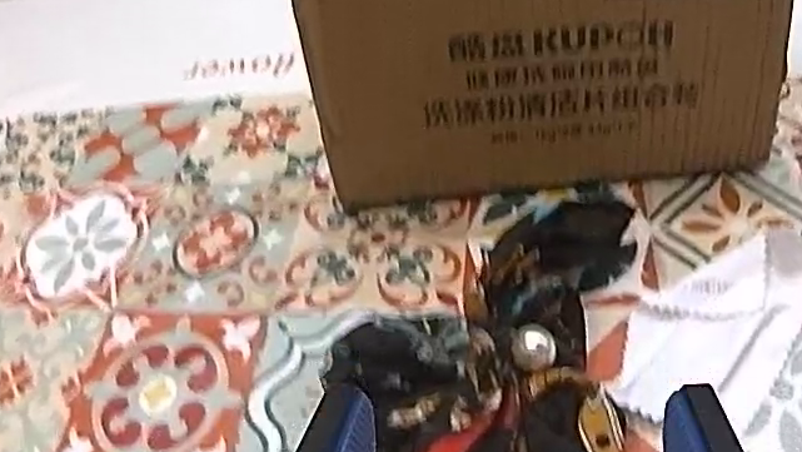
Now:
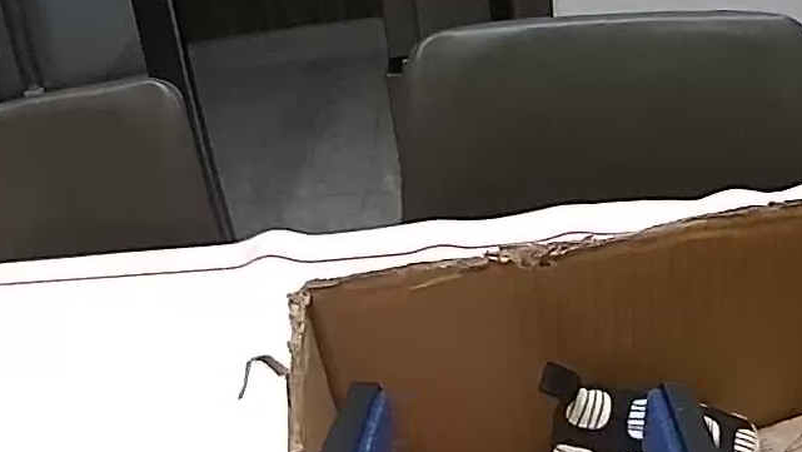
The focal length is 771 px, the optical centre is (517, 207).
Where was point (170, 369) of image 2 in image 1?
[232, 5]
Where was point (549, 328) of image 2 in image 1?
out of view
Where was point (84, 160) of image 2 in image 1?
out of view
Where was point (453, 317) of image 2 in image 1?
out of view
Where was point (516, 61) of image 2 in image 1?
out of view
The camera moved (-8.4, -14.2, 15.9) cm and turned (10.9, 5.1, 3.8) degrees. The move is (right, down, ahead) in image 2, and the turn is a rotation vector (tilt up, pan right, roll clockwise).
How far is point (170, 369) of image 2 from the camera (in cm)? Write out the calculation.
In image 1: (232, 5)
Lens distortion: too large to triangulate
Estimated depth ≈ 45.1 cm
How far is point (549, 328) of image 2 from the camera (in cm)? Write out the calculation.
In image 1: out of view, so can't triangulate
Estimated depth ≈ 29.4 cm
